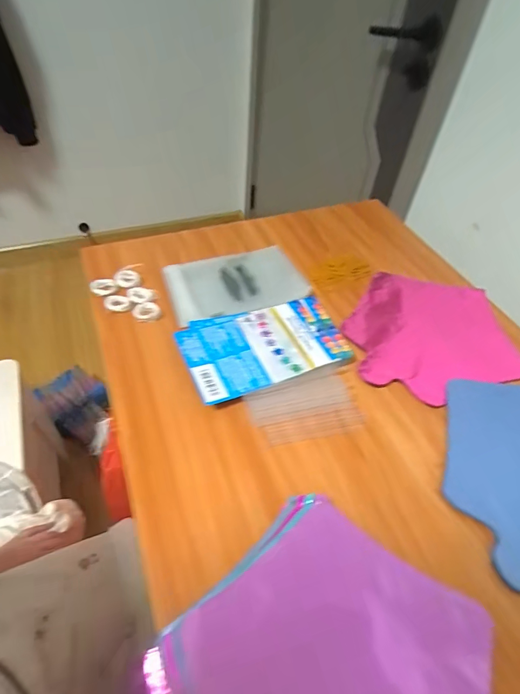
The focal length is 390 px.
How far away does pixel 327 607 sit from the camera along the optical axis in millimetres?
327

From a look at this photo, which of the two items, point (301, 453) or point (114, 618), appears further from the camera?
point (114, 618)

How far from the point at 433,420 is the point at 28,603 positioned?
522 mm

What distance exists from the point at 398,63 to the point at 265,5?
0.837 m

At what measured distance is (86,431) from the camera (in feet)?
3.849

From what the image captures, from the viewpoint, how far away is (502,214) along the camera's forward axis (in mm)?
1004

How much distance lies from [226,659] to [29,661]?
281 mm

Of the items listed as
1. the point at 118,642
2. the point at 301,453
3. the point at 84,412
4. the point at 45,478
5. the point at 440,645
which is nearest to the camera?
the point at 440,645

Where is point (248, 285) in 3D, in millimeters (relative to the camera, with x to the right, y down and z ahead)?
(-17, -93, 593)

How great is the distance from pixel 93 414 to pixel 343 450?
95.2 cm

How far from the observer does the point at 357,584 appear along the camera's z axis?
33.3cm

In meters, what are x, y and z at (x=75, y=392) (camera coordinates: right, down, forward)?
(-0.593, 0.144, 1.265)

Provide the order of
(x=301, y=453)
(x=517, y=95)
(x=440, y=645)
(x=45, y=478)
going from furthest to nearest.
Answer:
(x=45, y=478) > (x=517, y=95) > (x=301, y=453) > (x=440, y=645)

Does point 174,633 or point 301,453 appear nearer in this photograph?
point 174,633

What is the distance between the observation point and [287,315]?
0.538 meters

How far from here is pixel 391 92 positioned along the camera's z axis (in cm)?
93.8

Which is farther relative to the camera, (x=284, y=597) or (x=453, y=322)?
(x=453, y=322)

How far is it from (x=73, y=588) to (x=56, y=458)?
0.634 metres

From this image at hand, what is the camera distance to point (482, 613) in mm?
321

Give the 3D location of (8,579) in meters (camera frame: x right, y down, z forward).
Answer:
(-0.310, 0.286, 0.486)

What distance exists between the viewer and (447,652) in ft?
1.004

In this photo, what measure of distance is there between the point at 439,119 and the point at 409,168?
111mm

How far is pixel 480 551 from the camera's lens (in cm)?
36.5
